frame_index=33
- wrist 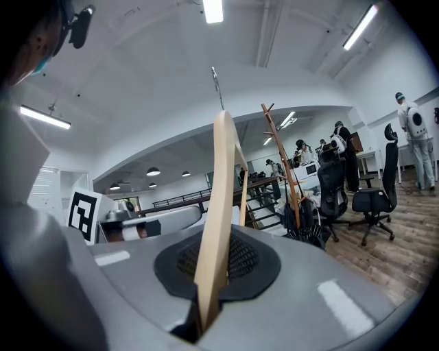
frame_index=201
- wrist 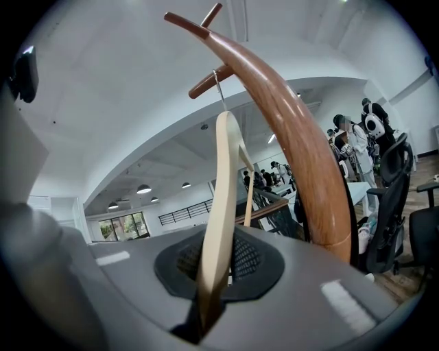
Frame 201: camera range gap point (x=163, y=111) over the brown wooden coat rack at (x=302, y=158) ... 1.03 m
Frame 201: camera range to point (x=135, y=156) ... 1.21 m
